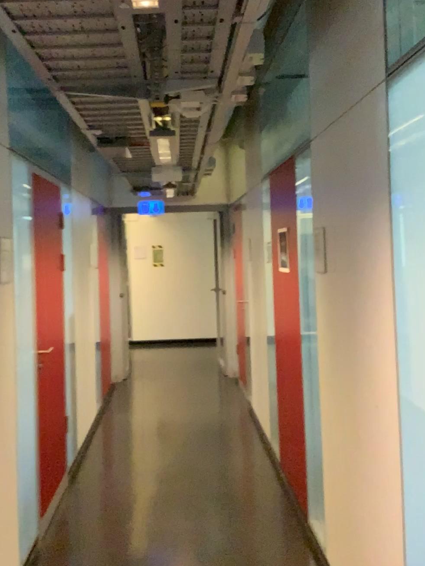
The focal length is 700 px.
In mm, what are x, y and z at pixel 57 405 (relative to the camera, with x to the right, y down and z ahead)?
(-1029, 810, 4678)

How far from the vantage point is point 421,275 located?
6.38ft

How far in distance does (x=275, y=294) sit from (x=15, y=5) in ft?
10.1

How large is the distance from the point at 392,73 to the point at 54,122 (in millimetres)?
2298

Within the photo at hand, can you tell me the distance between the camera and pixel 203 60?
8.37 ft

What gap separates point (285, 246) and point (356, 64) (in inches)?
74.9

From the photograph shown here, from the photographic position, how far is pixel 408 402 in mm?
2117

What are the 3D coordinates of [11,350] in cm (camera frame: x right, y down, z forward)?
(-98, 33, 343)

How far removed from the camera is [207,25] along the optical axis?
7.14 ft

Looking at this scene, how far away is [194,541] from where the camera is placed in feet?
12.8

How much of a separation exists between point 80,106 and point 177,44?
1.09 m

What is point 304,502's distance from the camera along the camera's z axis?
4.03 metres

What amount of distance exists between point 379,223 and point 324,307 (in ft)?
3.23

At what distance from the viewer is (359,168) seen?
2.54 m

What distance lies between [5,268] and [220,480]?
233 cm

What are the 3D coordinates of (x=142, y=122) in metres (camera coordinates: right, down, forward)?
(-0.38, -0.87, 3.72)

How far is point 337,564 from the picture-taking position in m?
3.15

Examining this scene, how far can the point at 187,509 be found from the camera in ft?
14.4
